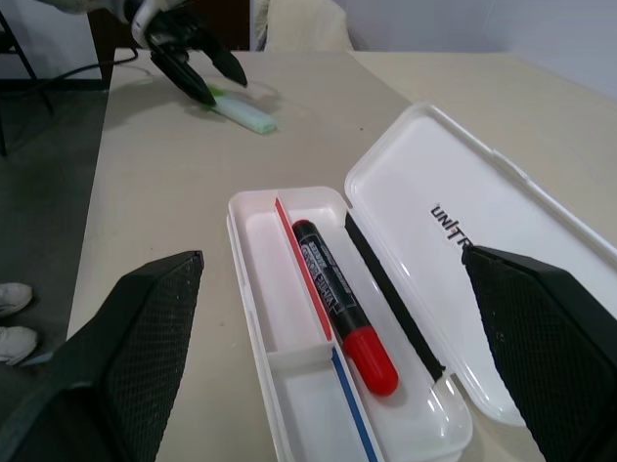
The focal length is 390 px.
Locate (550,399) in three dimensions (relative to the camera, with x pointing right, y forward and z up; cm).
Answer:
(4.3, 6.7, -3.0)

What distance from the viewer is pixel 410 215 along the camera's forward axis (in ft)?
0.805

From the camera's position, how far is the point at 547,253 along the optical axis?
0.175m

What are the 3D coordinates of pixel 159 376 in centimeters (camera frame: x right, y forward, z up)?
(-2.8, 7.1, -2.7)

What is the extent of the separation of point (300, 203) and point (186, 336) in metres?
0.210

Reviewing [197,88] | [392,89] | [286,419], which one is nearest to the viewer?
[286,419]

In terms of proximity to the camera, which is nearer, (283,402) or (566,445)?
(566,445)

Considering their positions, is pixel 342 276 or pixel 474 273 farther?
pixel 342 276

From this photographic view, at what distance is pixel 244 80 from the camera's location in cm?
45.4

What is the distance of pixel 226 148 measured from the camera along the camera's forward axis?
37.1 centimetres

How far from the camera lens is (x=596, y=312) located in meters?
0.065

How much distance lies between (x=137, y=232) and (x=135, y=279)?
0.211m

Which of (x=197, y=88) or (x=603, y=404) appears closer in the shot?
(x=603, y=404)

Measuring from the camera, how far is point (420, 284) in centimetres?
22.3

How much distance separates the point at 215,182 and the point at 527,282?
0.283 meters

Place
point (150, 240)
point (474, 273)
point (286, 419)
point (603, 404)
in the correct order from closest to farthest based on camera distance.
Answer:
point (603, 404) < point (474, 273) < point (286, 419) < point (150, 240)

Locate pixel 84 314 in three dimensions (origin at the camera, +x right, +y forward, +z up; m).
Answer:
(-0.123, 0.208, -0.046)

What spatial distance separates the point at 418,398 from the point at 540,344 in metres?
0.136

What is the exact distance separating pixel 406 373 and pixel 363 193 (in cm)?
13.3

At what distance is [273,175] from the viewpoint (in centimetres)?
34.5

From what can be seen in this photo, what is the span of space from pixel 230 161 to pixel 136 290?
298mm

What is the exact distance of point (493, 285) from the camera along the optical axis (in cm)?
8.8

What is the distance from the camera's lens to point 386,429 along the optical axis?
178 millimetres
